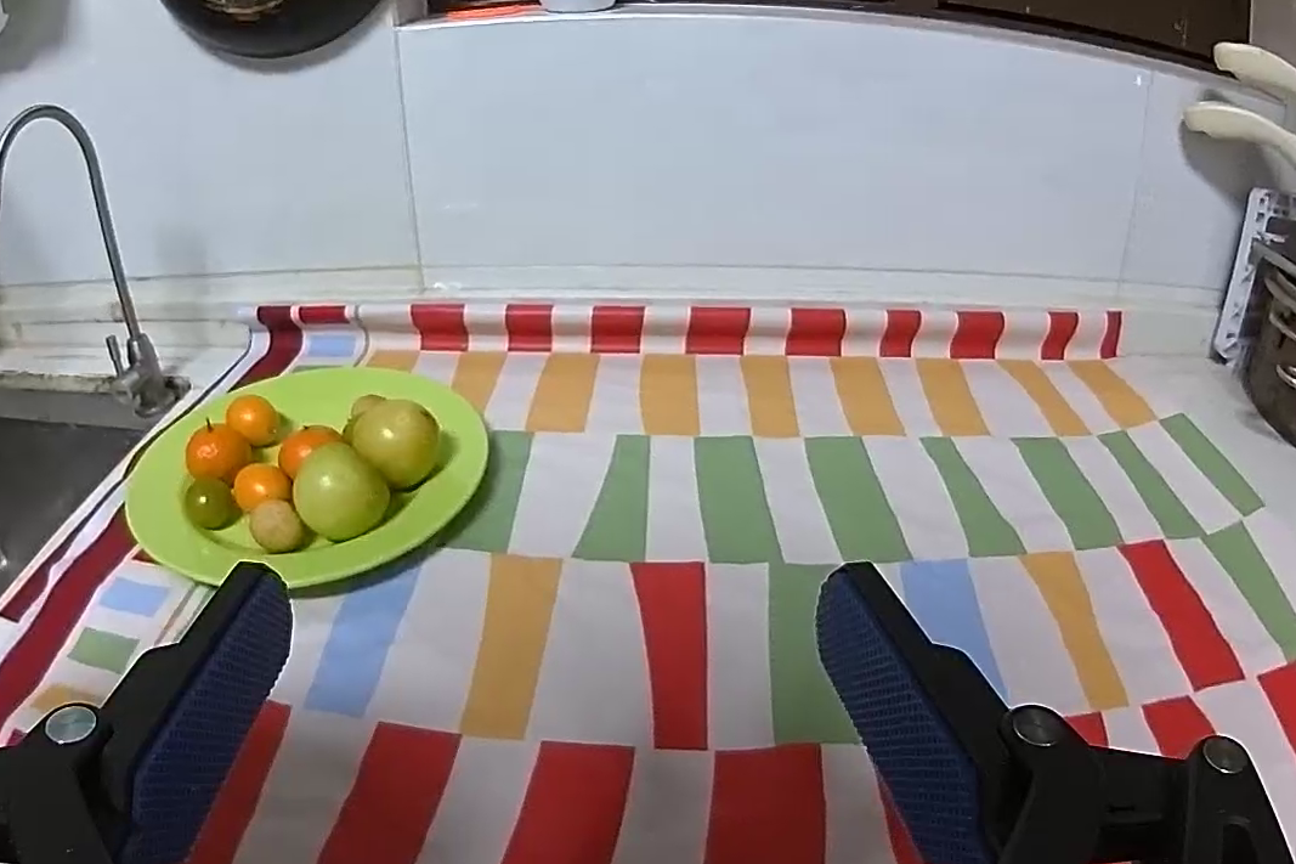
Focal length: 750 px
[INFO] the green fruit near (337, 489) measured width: 4.7cm
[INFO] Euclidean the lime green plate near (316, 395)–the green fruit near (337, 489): 15.7cm
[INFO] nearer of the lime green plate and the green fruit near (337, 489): The green fruit
